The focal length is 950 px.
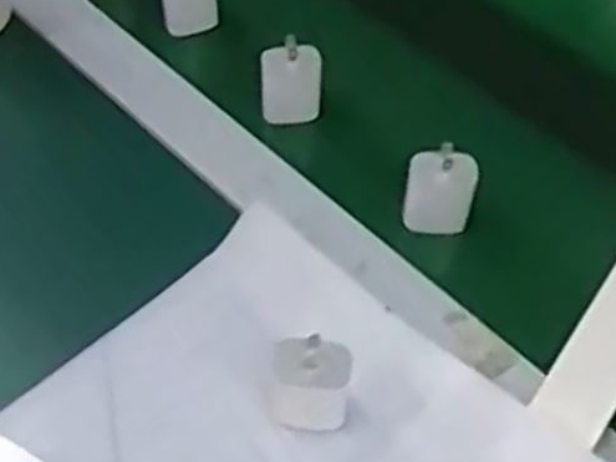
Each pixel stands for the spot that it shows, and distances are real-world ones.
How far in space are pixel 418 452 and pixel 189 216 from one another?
0.799 feet

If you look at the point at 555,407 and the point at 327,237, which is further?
the point at 327,237

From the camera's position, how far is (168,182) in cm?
65.6

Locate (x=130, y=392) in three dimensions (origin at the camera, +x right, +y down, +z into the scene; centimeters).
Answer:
(-10.1, 9.2, 53.0)

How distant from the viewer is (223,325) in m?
0.551

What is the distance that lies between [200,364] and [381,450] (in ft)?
0.367

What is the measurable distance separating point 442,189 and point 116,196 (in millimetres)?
221

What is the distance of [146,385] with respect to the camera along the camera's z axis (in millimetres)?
534

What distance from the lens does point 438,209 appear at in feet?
2.059

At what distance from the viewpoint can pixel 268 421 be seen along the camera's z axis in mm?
528

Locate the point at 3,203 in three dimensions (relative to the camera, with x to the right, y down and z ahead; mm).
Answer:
(-215, -20, 658)

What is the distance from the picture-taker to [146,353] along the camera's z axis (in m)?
0.543

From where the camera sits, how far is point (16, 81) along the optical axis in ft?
2.140

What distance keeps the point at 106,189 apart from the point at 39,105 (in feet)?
0.240

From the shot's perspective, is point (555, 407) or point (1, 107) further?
point (1, 107)

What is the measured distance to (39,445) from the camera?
0.508m

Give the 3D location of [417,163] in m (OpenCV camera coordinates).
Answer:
(0.068, -0.042, 0.612)

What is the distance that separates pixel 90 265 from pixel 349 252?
19.4 centimetres

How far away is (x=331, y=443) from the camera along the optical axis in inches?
20.57

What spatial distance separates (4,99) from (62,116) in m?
0.046
